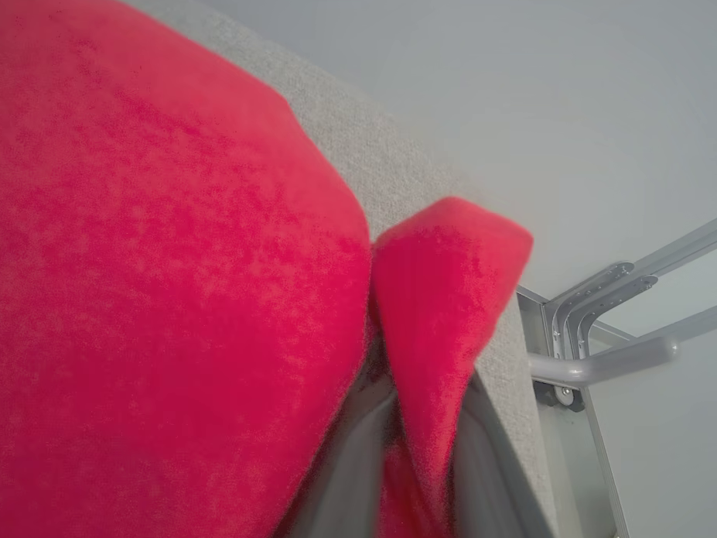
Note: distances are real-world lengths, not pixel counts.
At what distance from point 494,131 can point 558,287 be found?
335 millimetres

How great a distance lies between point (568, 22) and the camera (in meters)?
0.358

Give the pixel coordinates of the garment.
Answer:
(131, 299)

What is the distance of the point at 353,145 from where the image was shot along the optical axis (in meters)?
0.174

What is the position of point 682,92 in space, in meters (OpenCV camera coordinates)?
(0.350, -0.194, 0.378)

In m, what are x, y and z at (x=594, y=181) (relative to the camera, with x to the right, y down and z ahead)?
(0.313, -0.118, 0.479)

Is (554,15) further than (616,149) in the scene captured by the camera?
No

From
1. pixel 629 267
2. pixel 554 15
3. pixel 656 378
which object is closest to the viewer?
pixel 554 15

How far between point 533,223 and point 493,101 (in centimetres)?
19.9

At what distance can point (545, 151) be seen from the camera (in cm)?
46.4

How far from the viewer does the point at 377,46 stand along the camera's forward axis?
16.29 inches

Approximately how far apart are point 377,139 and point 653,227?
1.743 feet

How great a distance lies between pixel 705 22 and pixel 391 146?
0.384 m

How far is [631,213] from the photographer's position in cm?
50.3

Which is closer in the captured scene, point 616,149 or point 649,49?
point 649,49

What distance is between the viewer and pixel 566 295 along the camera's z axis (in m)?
0.658

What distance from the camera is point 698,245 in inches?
19.58

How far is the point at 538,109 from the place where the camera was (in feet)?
1.404
